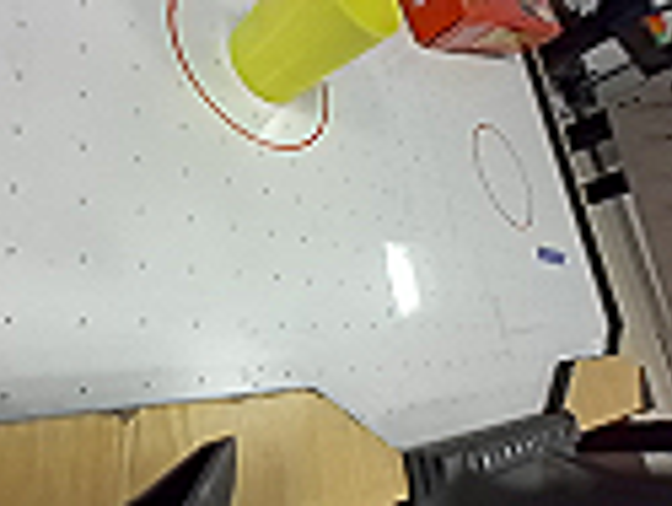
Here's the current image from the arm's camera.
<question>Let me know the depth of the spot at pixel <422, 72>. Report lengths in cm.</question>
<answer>approximately 50.2 cm</answer>
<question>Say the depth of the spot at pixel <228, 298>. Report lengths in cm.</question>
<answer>approximately 24.3 cm</answer>
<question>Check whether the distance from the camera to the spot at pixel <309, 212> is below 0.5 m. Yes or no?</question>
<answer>yes</answer>
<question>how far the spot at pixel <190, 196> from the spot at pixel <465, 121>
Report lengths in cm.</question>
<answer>approximately 38.4 cm</answer>
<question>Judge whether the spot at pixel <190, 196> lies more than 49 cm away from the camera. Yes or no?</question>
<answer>no</answer>
